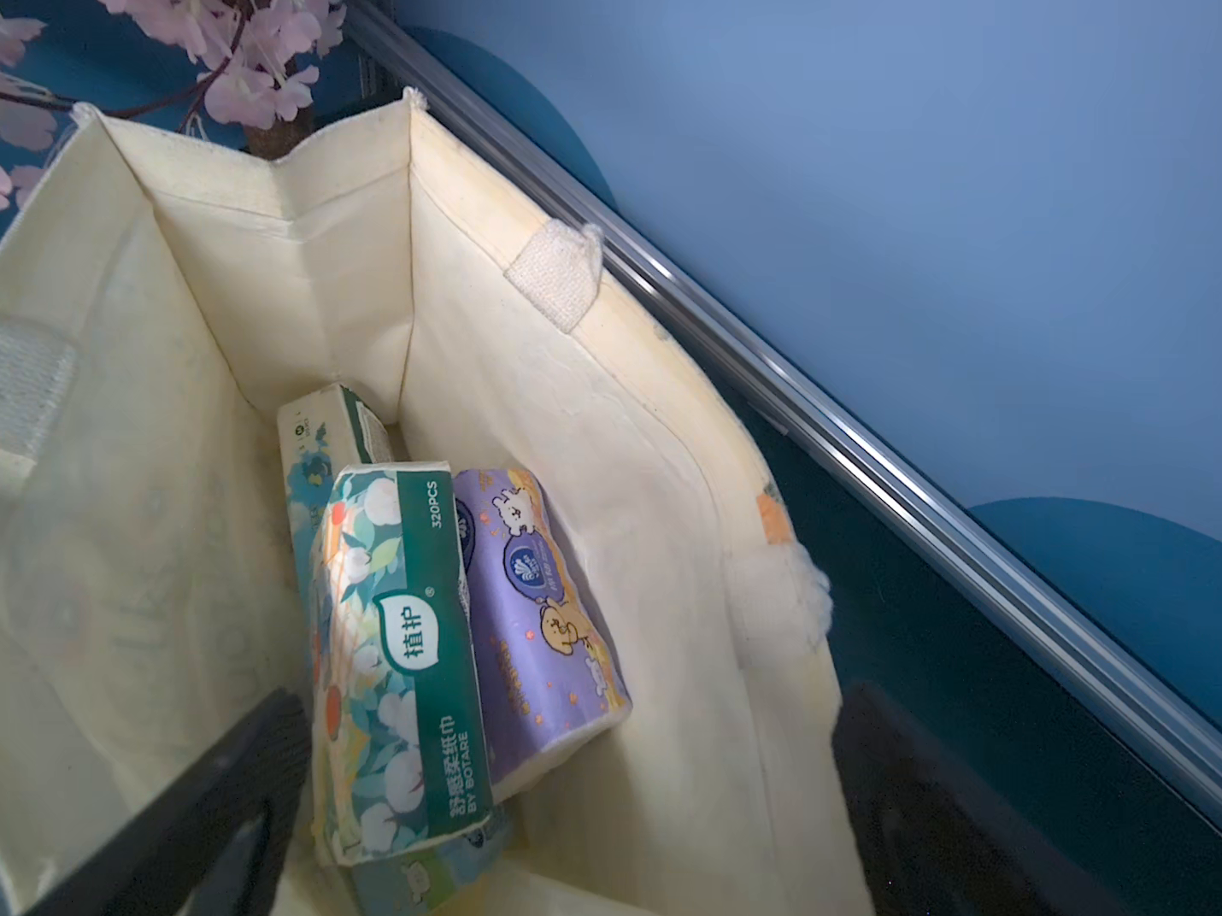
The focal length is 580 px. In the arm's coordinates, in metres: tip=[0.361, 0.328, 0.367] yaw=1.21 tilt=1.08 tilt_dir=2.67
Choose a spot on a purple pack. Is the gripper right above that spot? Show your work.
Purple pack: at (549, 672)
Spot straight below the gripper: (488, 799)
Error right in the picture ≈ 0.023 m
Error up in the picture ≈ 0.044 m
Picture right, in the arm's axes = (cos(yaw), sin(yaw)) = (cos(1.21), sin(1.21)) = (0.353, 0.936)
Picture up, in the arm's axes = (-sin(yaw), cos(yaw)) = (-0.936, 0.353)
Move = error right × picture right + error up × picture up = 0.023 × (0.353, 0.936) + 0.044 × (-0.936, 0.353) = (-0.033, 0.037) m
Goal = tip + move = (0.361, 0.328) + (-0.033, 0.037) = (0.328, 0.365) m
Distance to move = √((-0.033)² + 0.037²) = 0.050 m
Lined up (within 0.02 m)? 0.050 ≥ 0.02, so no
